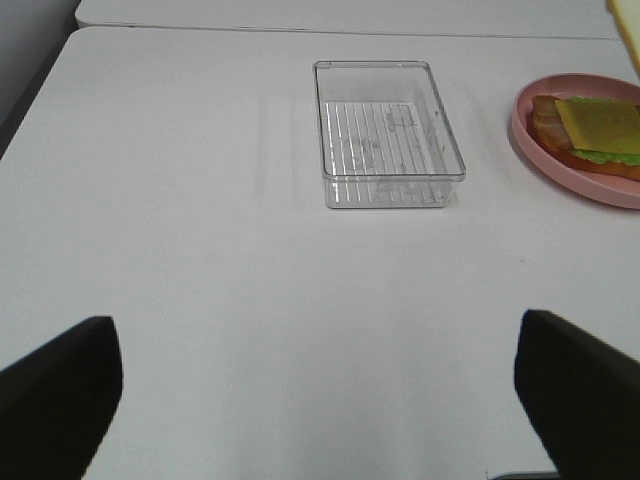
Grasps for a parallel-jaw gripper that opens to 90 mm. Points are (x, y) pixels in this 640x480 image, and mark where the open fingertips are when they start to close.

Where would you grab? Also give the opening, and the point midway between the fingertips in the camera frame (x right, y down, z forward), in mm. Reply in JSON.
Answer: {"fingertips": [[416, 139], [465, 150]], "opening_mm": 51, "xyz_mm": [128, -76, 517]}

